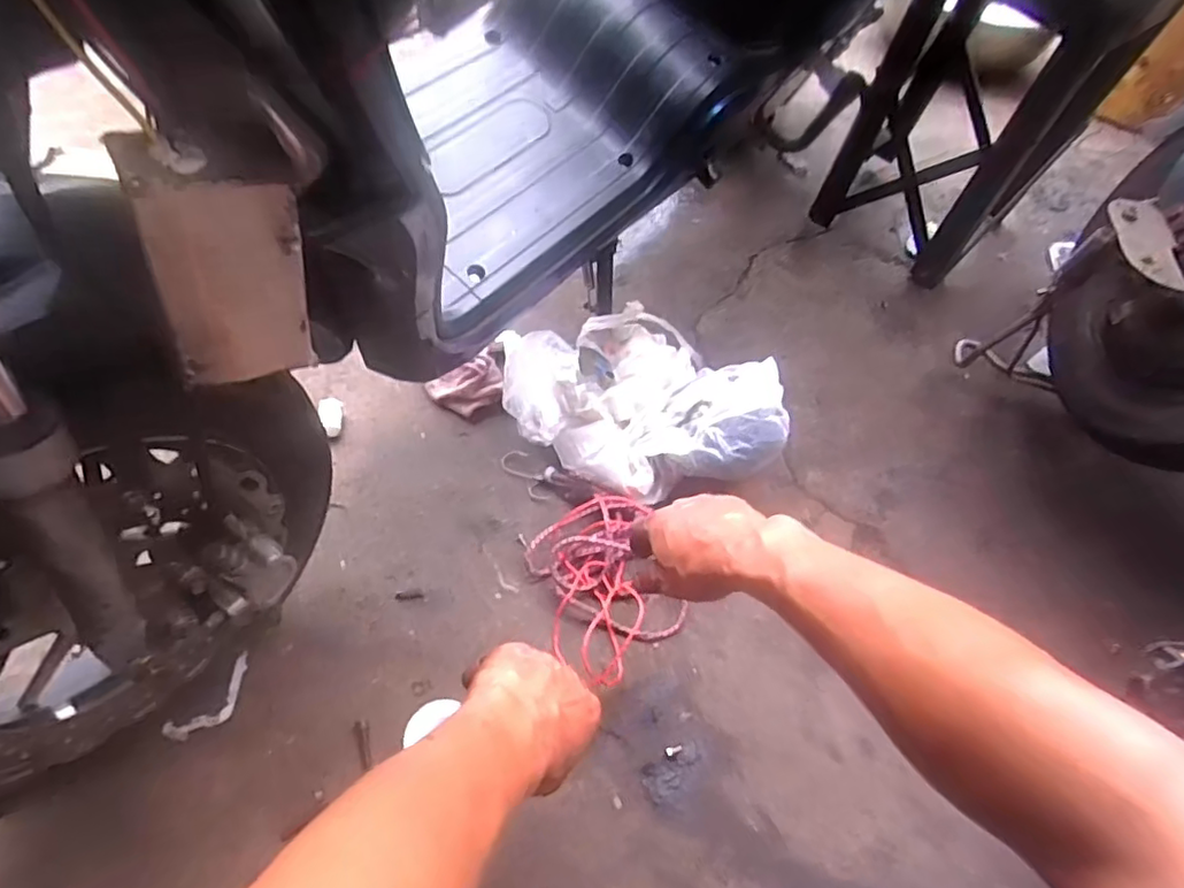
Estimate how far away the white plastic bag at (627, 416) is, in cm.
76.2
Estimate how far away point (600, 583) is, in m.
0.638
